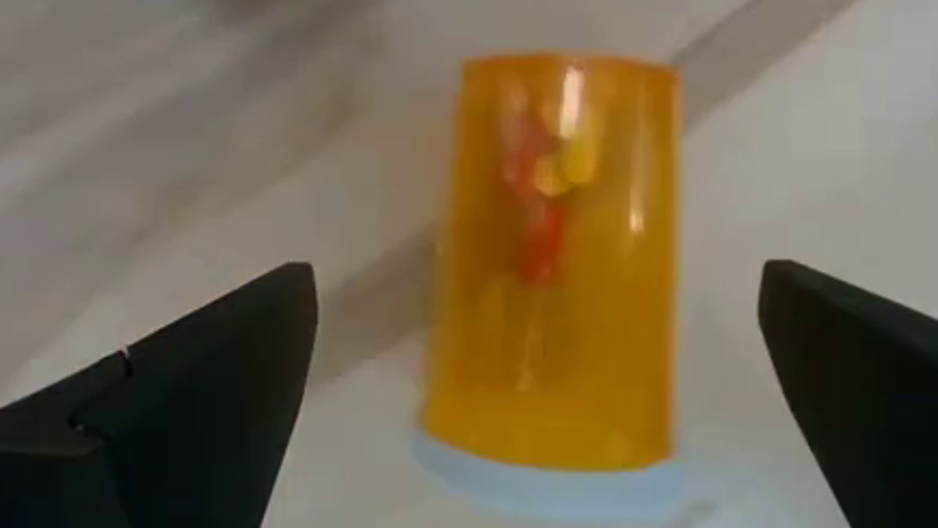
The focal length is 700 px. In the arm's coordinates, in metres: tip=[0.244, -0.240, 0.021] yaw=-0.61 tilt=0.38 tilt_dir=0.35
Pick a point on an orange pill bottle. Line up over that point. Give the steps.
Orange pill bottle: at (552, 260)
Going straight down, the gripper lands at: (517, 267)
Offset right in the picture ≈ 0.007 m
Offset up in the picture ≈ 0.001 m
Picture right, in the arm's axes = (cos(yaw), sin(yaw)) = (cos(-0.61), sin(-0.61)) = (0.820, -0.573)
Picture up, in the arm's axes = (-sin(yaw), cos(yaw)) = (0.573, 0.820)
Move = offset right × picture right + offset up × picture up = 0.007 × (0.820, -0.573) + 0.001 × (0.573, 0.820) = (0.006, -0.003) m
Target = tip + move = (0.244, -0.240) + (0.006, -0.003) = (0.250, -0.243) m
Distance to move = √(0.006² + (-0.003)²) = 0.007 m
Lined up already (within 0.02 m)? 0.007 < 0.02, so yes
